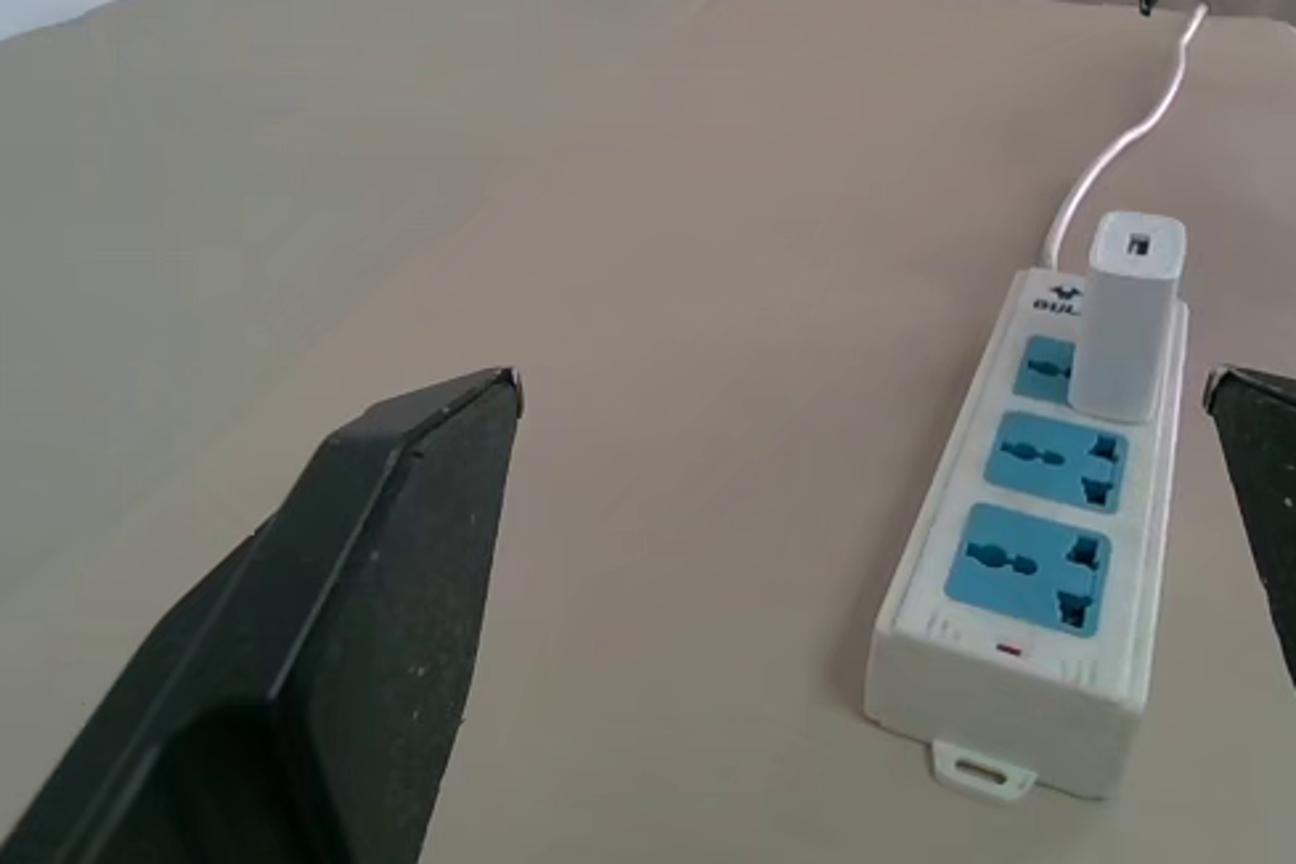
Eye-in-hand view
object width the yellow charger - not in frame
